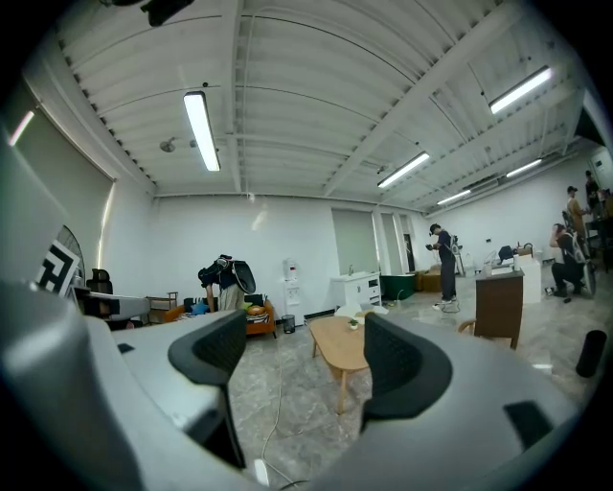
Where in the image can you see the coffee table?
(344, 348)
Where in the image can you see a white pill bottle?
I don't see any white pill bottle in this image.
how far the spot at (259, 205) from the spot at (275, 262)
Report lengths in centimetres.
They're about 124 cm apart.
